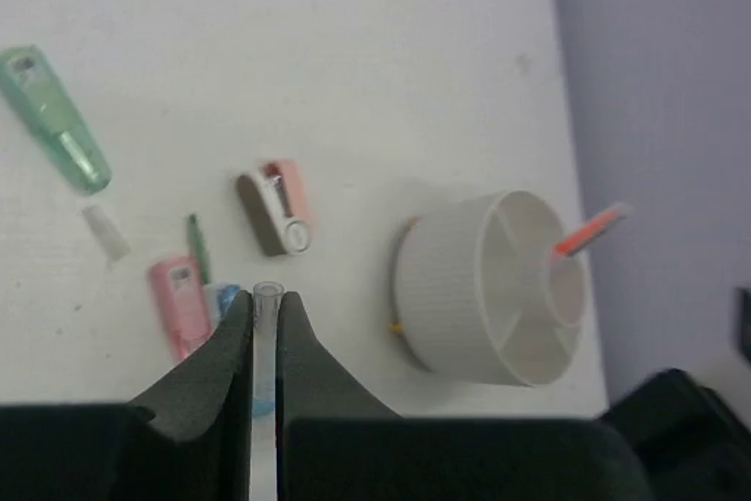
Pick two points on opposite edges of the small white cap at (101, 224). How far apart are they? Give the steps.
Actual size ≈ 3.4 cm
Opposite edges: (90, 205), (121, 258)
Apparent size = √((121 − 90)² + (258 − 205)²) = 61 px
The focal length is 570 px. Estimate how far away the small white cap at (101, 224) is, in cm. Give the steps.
Depth = focal length × actual size ÷ apparent size = 570 × 3.4 ÷ 61 = 31.8 cm
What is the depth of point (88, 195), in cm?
32.0
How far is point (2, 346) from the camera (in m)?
0.283
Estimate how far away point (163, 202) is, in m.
0.349
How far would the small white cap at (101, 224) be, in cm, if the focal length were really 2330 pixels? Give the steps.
Depth = focal length × actual size ÷ apparent size = 2330 × 3.4 ÷ 61 = 129.9 cm
